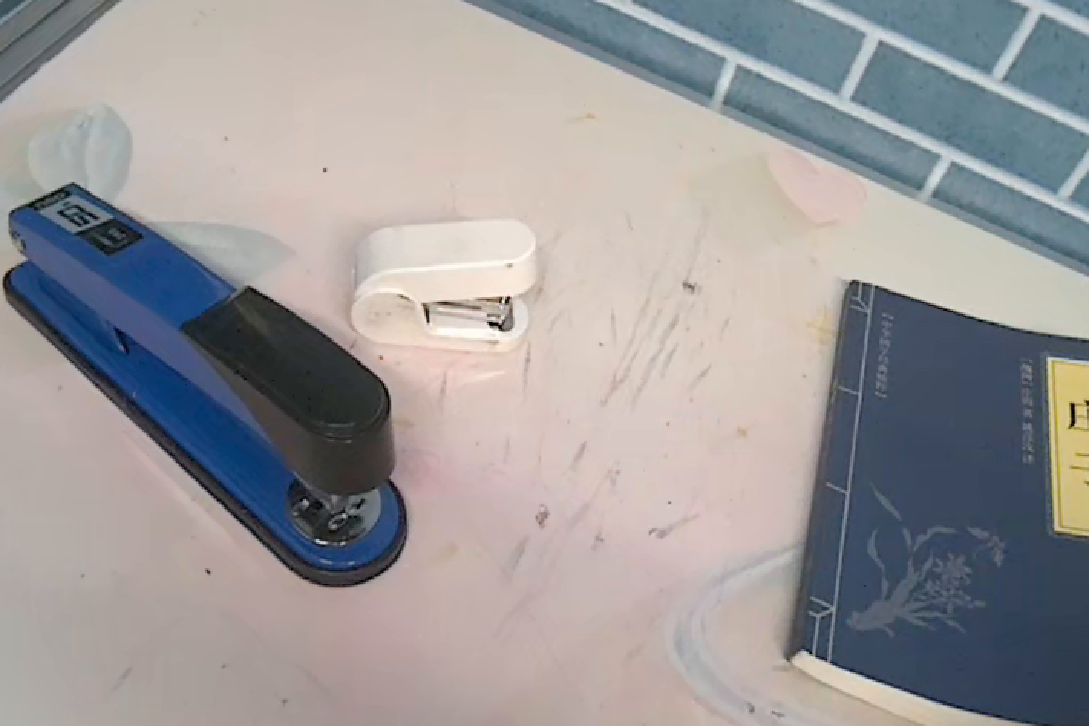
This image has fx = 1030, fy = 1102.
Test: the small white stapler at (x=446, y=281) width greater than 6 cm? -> no
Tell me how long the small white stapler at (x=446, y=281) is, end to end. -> about 6.2 cm
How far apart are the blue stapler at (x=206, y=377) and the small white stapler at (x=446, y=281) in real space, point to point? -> about 8.9 cm
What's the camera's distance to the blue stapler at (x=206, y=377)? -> about 29.8 cm
